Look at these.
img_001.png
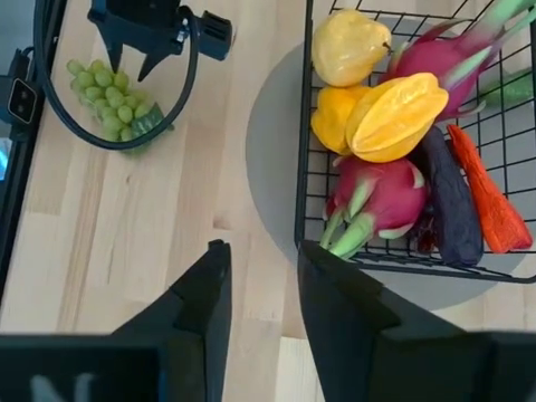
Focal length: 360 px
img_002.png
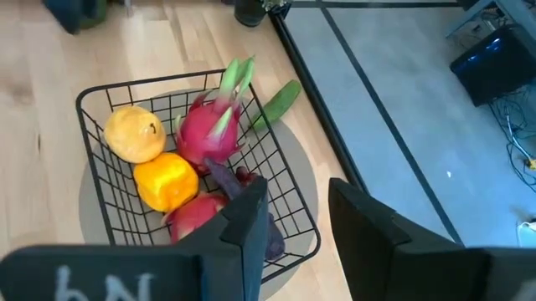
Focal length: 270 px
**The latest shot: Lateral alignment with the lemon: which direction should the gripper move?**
Left

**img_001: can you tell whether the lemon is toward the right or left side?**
Right

